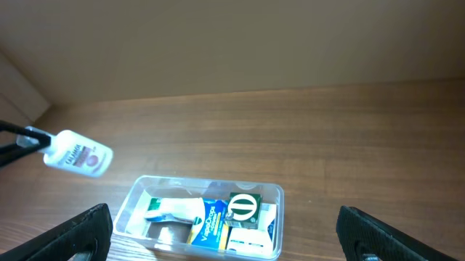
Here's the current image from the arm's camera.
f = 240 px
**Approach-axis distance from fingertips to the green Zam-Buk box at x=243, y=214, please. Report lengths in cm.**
26.2 cm

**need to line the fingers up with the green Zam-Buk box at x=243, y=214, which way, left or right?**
Right

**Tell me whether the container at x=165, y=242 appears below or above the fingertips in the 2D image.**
Below

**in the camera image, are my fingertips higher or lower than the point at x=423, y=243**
Higher

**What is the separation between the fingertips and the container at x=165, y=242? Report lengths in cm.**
43.2 cm

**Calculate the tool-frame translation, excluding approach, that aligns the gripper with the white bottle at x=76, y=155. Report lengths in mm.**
236 mm to the left; 113 mm down

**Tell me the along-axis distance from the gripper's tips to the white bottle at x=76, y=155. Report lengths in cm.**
23.4 cm

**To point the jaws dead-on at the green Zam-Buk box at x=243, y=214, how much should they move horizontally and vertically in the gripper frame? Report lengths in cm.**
2.2 cm to the right; 25.5 cm down

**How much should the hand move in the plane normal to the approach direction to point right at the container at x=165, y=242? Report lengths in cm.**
13.0 cm to the left; 32.3 cm down

